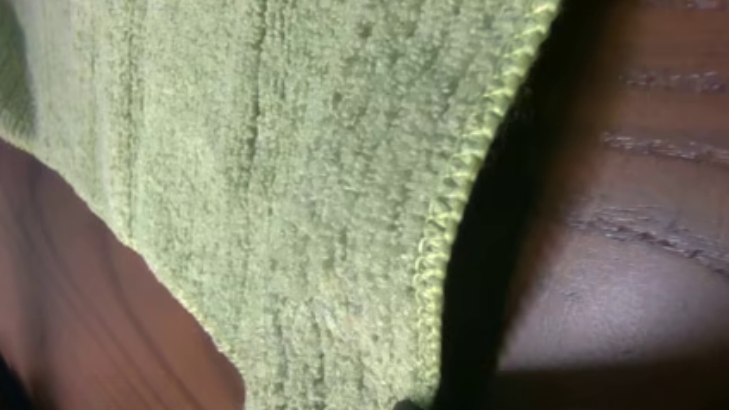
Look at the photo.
[request] Is point (424, 55) nearer to the camera than point (695, 341), or the other way round?
[reply] point (695, 341)
[request] Along the viewing direction, how far away is point (76, 111) in metres? No need to be exact. Leave out the unit.
[reply] 0.22
[request] Of the two, point (380, 247) and point (691, 266), which one is farther back?
[reply] point (380, 247)
[request] For this image, determine the depth of point (445, 224). Use metres. No need to be exact. Leave out the unit.
[reply] 0.08
[request] What's the camera depth reading for point (214, 297) in metres? No need to be exact. Leave out the unit.
[reply] 0.15
